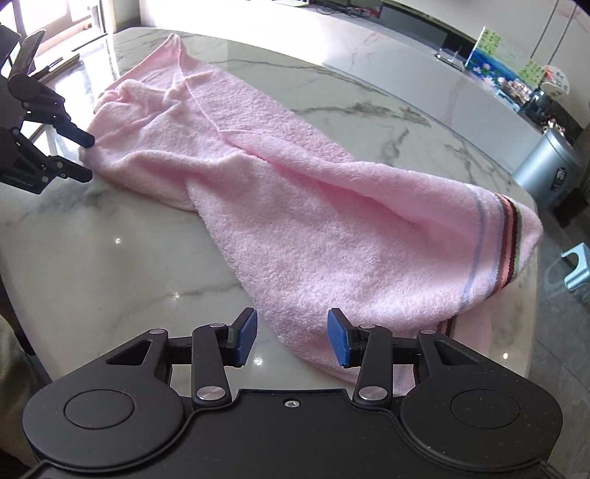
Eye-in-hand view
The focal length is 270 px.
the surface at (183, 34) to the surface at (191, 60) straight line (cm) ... 24
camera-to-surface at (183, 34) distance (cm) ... 48
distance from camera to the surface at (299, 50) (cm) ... 128
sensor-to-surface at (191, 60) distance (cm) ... 38
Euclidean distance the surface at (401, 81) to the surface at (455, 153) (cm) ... 108
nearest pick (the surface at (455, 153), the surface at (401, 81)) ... surface at (455, 153)
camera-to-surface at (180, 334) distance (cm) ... 18
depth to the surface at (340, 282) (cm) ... 21
